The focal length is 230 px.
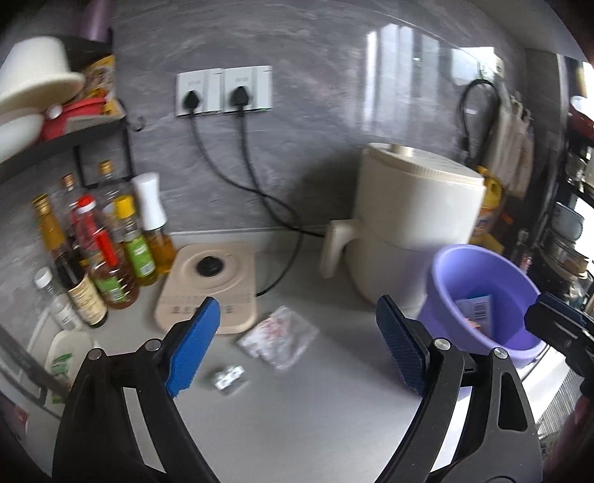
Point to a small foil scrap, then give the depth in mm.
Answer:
(228, 379), 241 mm

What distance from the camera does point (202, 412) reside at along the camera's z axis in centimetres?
20.7

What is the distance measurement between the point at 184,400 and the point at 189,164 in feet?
1.328

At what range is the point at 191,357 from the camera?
0.074 metres

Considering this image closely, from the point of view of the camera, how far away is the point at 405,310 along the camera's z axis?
1.200 ft

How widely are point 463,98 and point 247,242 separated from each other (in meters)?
0.648

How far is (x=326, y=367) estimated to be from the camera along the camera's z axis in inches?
11.09

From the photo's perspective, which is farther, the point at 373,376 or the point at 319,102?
the point at 319,102

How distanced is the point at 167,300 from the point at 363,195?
374 mm

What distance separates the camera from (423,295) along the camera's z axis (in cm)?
34.2

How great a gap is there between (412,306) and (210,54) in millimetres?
584

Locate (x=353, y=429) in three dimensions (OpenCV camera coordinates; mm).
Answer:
(70, 234, 200)

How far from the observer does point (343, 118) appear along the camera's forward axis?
0.395 metres

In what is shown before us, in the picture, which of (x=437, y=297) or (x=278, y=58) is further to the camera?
(x=278, y=58)

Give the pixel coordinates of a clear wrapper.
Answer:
(278,336)

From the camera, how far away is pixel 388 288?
344 millimetres

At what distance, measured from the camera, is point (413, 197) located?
26.3cm

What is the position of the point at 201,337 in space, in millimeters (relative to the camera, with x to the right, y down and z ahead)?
(-41, 43, 86)

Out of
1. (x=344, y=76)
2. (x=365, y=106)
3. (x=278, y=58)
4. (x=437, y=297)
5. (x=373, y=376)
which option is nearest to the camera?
(x=437, y=297)
